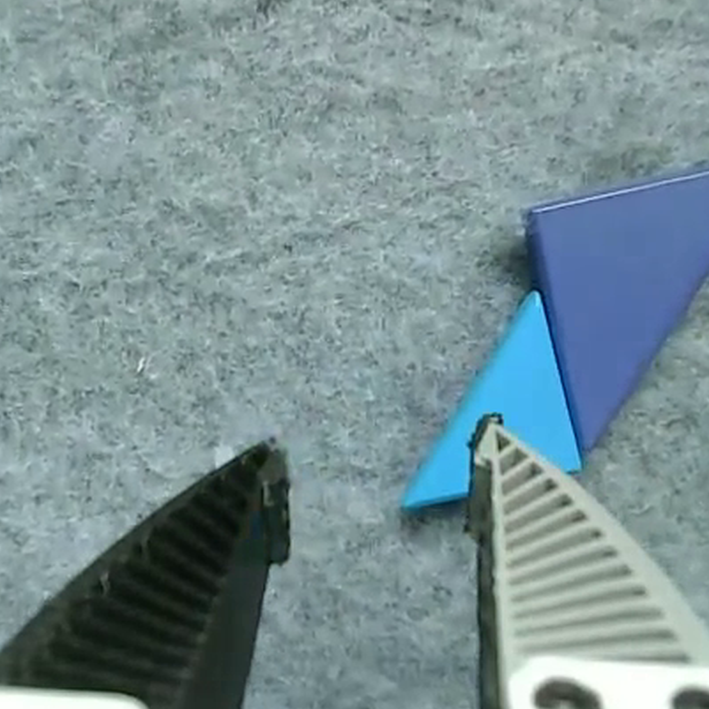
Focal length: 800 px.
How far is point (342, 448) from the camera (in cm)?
15.9
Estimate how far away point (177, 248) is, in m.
0.16
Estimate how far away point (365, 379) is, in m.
0.16
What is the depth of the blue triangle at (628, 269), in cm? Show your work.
Real span ≈ 3.3 cm
Edges: (535, 209), (686, 307)
Apparent span = √((686 − 535)² + (307 − 209)²) = 180 px
Depth = focal length × real span ÷ apparent span = 800 × 3.3 ÷ 180 = 14.7 cm
